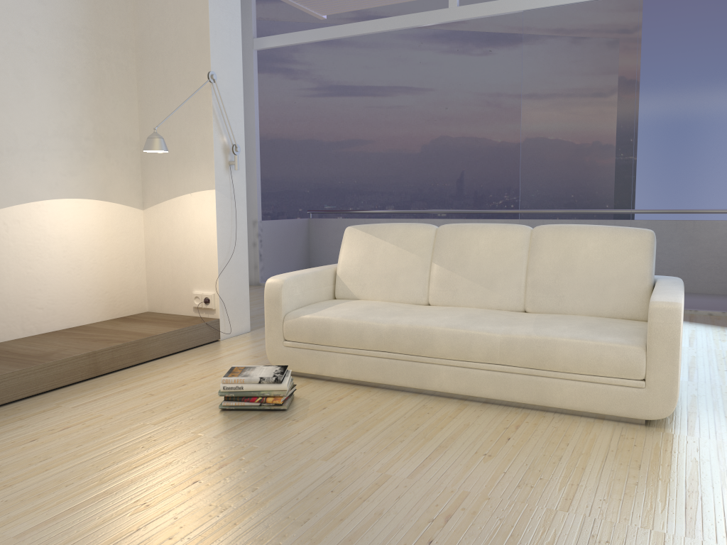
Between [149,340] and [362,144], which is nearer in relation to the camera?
[149,340]

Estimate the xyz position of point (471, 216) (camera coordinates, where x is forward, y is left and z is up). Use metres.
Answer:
(11.64, -1.99, 1.04)

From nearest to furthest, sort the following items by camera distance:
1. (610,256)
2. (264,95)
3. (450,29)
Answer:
(610,256), (264,95), (450,29)

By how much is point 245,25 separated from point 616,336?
19.5ft

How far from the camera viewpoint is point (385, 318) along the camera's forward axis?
3.37 meters

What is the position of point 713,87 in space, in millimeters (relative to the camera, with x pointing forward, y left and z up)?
(5219, -2899, 1533)

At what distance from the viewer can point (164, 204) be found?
4.68 meters

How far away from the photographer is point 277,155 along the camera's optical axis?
10756mm

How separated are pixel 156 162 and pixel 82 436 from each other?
8.21 ft

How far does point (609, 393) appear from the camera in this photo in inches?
111

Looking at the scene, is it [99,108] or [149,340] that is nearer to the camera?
[149,340]

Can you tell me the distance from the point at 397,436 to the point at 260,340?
6.80 feet

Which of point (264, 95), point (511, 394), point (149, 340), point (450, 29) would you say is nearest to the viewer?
point (511, 394)

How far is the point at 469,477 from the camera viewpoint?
2278 mm

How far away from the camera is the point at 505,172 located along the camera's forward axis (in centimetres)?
1169

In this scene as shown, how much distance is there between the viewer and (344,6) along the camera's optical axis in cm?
813

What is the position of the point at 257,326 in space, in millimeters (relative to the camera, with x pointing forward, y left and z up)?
(5066, 854, -437)

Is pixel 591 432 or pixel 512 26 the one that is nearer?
pixel 591 432

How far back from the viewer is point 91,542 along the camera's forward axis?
1.86 m

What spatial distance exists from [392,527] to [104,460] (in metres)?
1.22

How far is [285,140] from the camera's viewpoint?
424 inches

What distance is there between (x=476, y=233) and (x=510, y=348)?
3.03 feet

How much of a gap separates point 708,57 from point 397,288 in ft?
11.6
